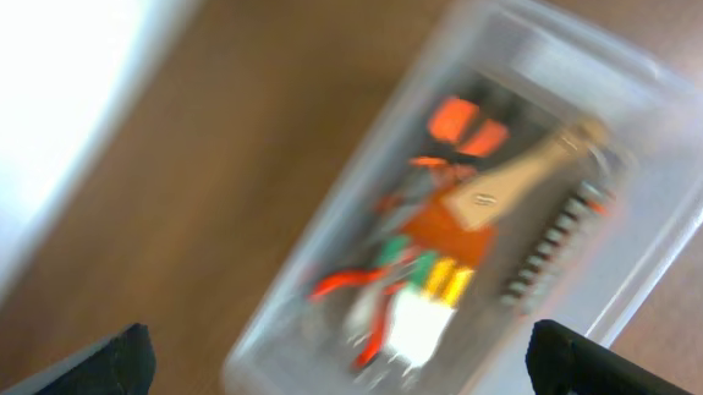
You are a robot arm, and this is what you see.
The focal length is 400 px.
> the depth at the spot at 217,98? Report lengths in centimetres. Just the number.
41.5
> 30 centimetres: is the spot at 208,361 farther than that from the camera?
Yes
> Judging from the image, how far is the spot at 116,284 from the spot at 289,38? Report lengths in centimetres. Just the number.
31.9
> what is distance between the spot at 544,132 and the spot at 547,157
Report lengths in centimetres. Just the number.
2.3
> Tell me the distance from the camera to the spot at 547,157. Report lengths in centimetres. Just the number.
34.9
